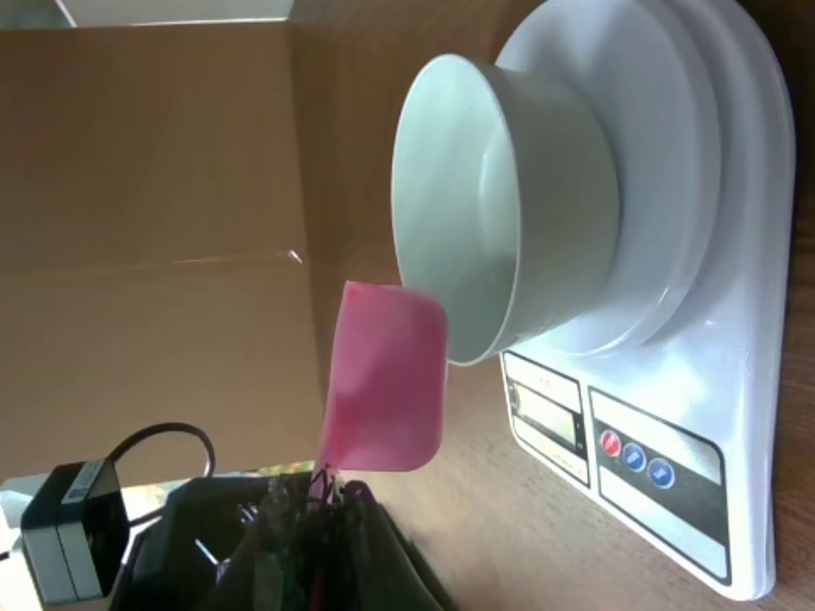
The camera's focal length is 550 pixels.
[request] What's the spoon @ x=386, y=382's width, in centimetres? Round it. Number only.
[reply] 2
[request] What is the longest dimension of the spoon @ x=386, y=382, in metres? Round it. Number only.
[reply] 0.04
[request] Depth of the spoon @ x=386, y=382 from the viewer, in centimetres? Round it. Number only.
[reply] 11
